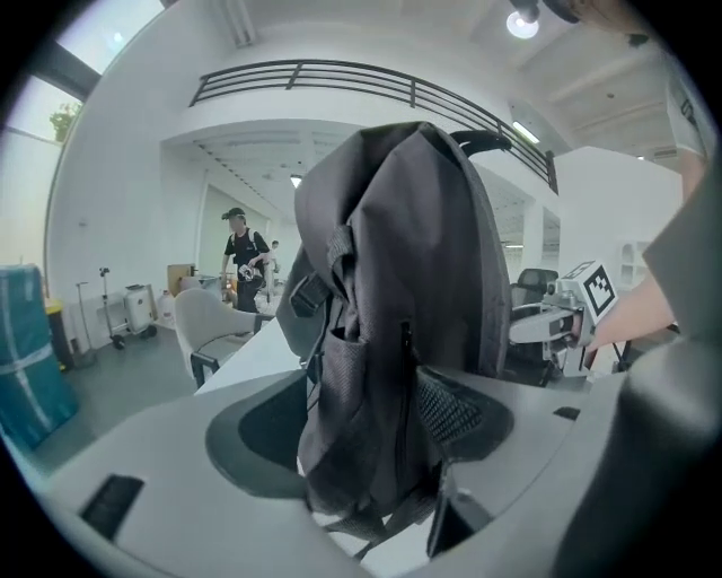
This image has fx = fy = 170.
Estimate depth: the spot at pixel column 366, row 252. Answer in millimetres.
86 mm
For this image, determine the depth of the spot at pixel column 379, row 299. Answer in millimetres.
85 mm
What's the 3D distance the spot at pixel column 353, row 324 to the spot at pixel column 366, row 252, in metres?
0.038 m
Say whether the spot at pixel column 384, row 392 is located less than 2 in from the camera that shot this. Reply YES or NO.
NO
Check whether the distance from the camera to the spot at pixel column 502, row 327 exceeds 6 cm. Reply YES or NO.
YES
